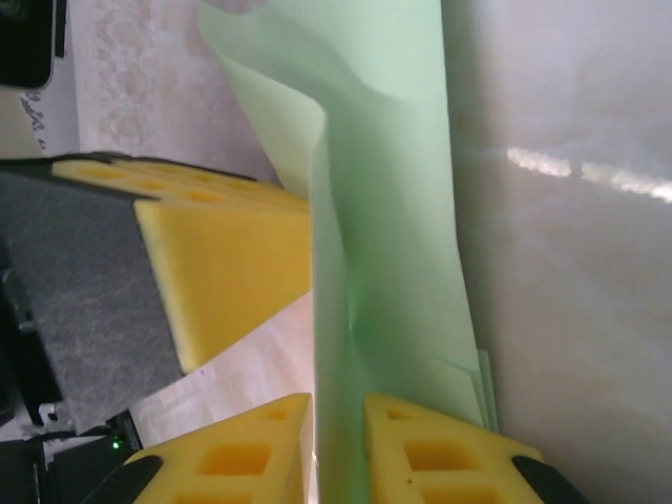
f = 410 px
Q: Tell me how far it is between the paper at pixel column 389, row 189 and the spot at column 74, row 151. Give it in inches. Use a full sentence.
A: In the real scene, the paper at pixel column 389, row 189 and the spot at column 74, row 151 are separated by 21.4 in, point to point.
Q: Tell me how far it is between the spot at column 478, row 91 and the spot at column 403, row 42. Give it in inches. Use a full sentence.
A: In the real scene, the spot at column 478, row 91 and the spot at column 403, row 42 are separated by 0.7 in, point to point.
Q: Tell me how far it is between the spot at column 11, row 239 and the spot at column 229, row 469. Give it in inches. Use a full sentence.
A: In the real scene, the spot at column 11, row 239 and the spot at column 229, row 469 are separated by 2.1 in, point to point.
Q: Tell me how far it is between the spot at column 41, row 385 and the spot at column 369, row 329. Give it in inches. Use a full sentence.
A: In the real scene, the spot at column 41, row 385 and the spot at column 369, row 329 are separated by 2.9 in, point to point.
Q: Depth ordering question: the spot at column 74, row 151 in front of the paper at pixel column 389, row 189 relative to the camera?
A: no
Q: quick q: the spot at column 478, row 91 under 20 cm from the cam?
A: yes
